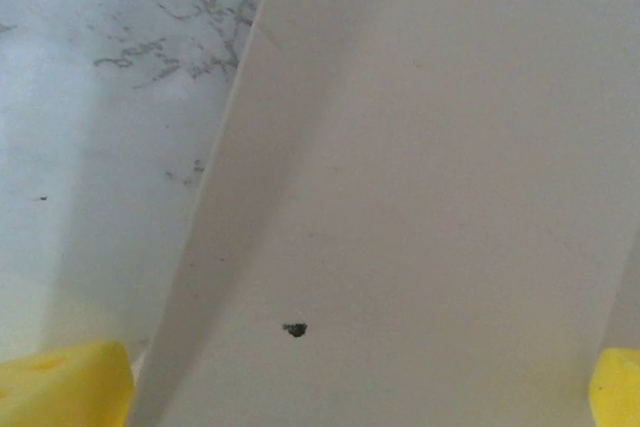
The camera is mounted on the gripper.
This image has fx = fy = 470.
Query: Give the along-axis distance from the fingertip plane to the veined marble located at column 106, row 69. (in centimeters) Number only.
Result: 2.0
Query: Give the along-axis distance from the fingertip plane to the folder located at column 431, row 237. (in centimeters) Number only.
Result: 1.6
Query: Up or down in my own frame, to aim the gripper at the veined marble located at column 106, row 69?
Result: up
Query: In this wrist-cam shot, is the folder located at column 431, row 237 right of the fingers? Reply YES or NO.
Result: YES
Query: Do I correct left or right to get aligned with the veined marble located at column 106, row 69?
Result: left
